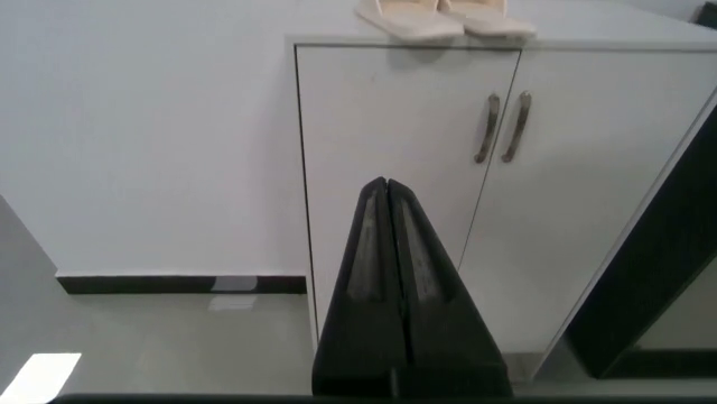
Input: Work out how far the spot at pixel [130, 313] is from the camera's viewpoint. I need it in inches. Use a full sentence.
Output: Along the camera's viewing axis, the spot at pixel [130, 313] is 28.2 in out.
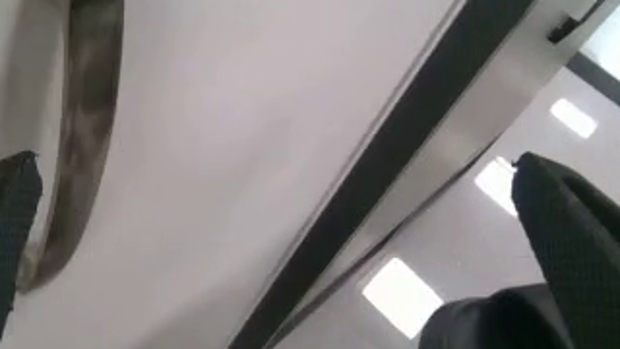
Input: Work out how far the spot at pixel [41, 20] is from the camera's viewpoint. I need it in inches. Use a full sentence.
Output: Along the camera's viewing axis, the spot at pixel [41, 20] is 4.5 in out.
